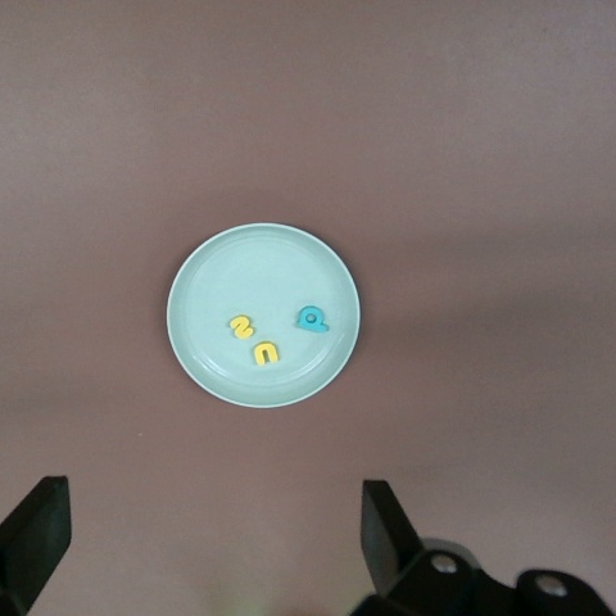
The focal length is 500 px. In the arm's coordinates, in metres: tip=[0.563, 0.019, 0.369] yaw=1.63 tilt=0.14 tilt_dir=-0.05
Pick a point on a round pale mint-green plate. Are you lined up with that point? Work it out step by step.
Round pale mint-green plate: at (263, 272)
Going straight down, the gripper lands at: (244, 278)
Offset right in the image ≈ 0.020 m
Offset up in the image ≈ 0.005 m
Image right, in the arm's axes = (cos(yaw), sin(yaw)) = (cos(1.63), sin(1.63)) = (-0.059, 0.998)
Image up, in the arm's axes = (-sin(yaw), cos(yaw)) = (-0.998, -0.059)
Move = offset right × image right + offset up × image up = 0.020 × (-0.059, 0.998) + 0.005 × (-0.998, -0.059) = (-0.006, 0.020) m
New position = tip + move = (0.563, 0.019) + (-0.006, 0.020) = (0.557, 0.039) m
Length of the move = √((-0.006)² + 0.020²) = 0.021 m
Lined up (within 0.02 m)? 0.021 ≥ 0.02, so no
